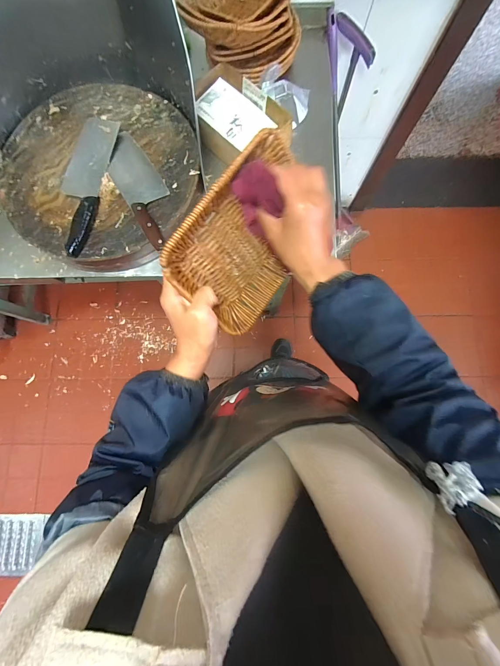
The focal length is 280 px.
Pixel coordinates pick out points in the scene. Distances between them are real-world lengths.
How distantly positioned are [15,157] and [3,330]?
1090 mm

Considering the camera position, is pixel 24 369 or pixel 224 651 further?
pixel 24 369

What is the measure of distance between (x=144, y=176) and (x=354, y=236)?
1120 mm

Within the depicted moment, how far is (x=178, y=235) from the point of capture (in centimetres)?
27.4

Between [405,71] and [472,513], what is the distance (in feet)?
3.90

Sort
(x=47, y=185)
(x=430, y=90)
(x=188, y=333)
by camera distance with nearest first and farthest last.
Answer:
(x=188, y=333)
(x=47, y=185)
(x=430, y=90)

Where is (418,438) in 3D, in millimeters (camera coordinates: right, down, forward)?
(150, 94, 254)

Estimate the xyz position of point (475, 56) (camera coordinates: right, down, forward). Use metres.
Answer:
(1.343, -1.649, 1.694)

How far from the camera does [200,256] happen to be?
0.32 m

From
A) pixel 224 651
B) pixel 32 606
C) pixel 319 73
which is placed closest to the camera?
pixel 224 651

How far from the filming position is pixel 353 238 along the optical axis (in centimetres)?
141.4

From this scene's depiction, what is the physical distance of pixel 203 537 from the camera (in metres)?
0.16

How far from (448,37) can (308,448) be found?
1177 mm

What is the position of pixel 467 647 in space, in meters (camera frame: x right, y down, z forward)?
(0.085, 0.123, 0.111)

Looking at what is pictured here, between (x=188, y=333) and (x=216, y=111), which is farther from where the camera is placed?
(x=216, y=111)

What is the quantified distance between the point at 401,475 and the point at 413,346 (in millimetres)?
134

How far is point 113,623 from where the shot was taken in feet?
0.51

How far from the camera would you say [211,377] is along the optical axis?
52.91 inches

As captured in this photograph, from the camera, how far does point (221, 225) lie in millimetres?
332

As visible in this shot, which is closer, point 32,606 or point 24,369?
point 32,606

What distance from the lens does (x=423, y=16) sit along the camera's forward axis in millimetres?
753

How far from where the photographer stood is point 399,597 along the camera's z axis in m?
0.14

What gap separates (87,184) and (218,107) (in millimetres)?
334
